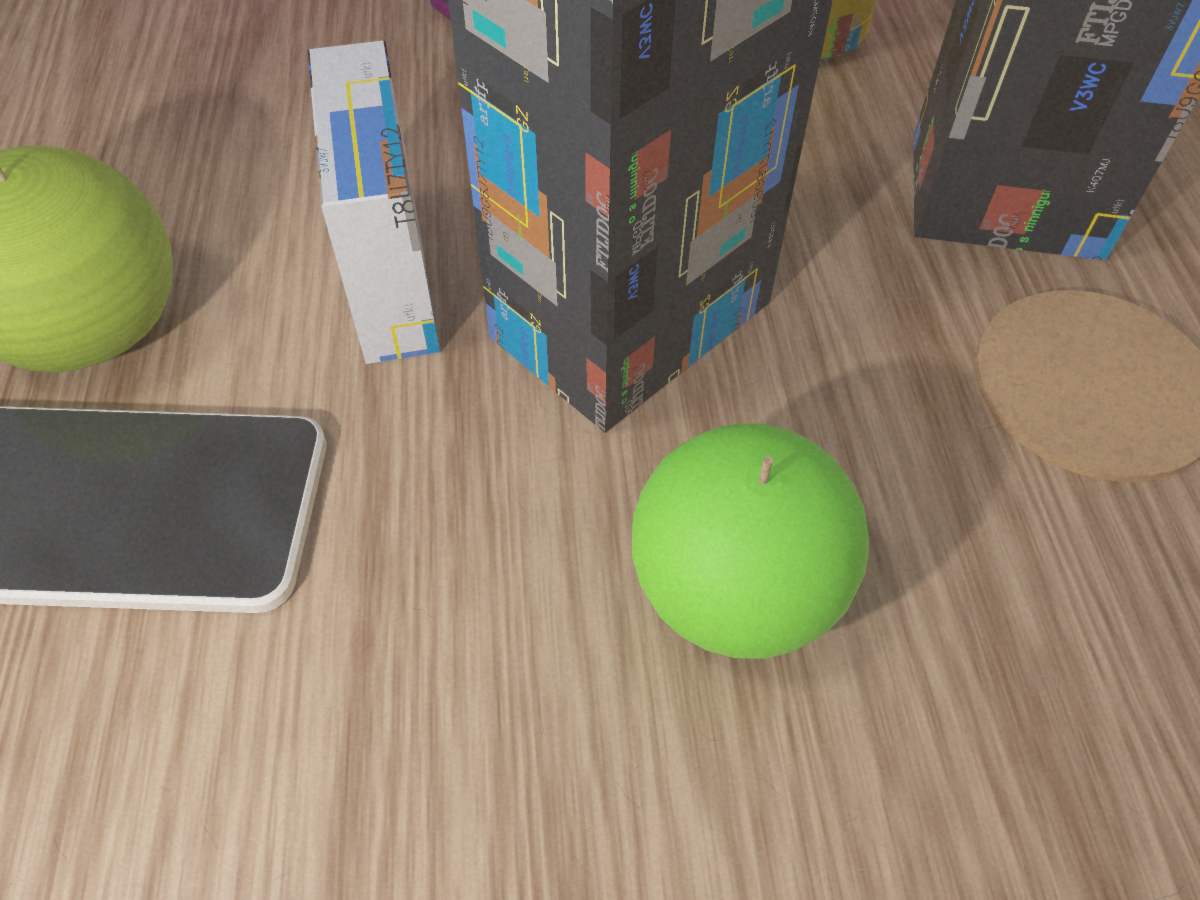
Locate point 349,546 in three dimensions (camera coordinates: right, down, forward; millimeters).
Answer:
(-84, 33, 345)

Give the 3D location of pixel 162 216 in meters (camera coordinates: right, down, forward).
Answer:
(-0.186, -0.099, 0.436)

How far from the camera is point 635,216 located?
29.6 centimetres

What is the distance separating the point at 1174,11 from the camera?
33.6 centimetres

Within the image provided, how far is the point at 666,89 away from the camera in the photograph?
269 millimetres

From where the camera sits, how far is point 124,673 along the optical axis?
31.9 centimetres

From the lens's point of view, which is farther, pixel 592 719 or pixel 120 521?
pixel 120 521

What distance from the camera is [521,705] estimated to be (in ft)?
1.03

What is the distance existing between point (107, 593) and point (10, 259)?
11.2 cm

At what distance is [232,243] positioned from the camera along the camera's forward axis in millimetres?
427

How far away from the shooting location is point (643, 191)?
0.29 m

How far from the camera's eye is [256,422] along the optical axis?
1.194ft

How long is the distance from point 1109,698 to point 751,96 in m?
0.21

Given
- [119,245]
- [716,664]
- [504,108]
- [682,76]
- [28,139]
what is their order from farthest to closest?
[28,139] → [119,245] → [716,664] → [504,108] → [682,76]

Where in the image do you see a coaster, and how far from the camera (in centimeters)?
(1093, 385), 38.1 centimeters

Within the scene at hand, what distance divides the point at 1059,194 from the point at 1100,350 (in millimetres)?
64

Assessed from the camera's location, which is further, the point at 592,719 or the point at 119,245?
the point at 119,245

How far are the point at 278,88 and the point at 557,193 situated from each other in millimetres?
253
